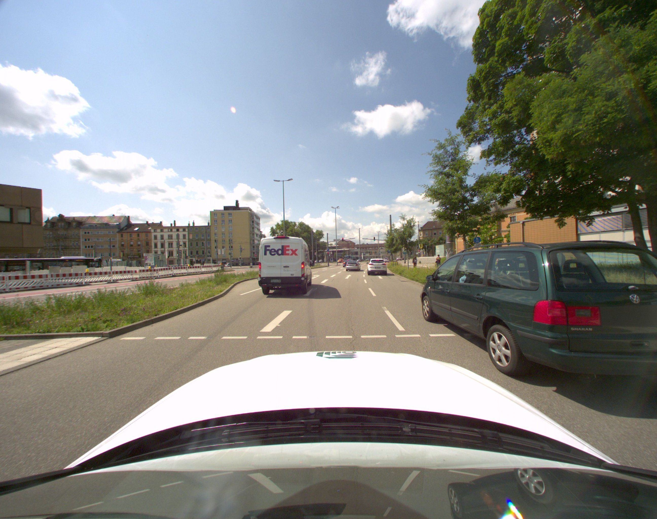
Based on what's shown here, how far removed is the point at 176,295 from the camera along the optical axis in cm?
970

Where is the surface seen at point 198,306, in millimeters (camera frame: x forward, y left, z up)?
(8249, 4513, -1616)

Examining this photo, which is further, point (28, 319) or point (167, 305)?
point (167, 305)

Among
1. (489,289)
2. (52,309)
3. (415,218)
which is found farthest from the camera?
(415,218)

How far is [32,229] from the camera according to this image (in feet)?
63.7

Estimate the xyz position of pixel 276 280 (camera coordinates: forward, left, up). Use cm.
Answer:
(1002, 229, -90)

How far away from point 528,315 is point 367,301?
654 centimetres

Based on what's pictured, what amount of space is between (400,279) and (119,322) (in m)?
16.4

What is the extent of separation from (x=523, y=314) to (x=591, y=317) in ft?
2.03

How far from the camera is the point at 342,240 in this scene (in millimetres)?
54088

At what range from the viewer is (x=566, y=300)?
243cm

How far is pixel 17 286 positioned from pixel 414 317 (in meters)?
23.9

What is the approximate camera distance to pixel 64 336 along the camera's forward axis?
4.98 metres

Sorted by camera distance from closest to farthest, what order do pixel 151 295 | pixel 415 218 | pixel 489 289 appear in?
pixel 489 289
pixel 151 295
pixel 415 218

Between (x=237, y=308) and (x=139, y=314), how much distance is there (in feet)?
8.21

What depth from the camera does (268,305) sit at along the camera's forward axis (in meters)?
8.46

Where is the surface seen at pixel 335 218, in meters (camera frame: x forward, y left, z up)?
(61.71, -0.72, 9.90)

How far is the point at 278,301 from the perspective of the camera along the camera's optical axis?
30.2ft

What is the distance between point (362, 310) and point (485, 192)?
6.45 metres

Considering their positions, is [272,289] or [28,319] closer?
[28,319]

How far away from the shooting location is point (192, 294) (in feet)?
36.0

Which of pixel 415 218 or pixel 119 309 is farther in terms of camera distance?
pixel 415 218

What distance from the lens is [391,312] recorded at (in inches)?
279
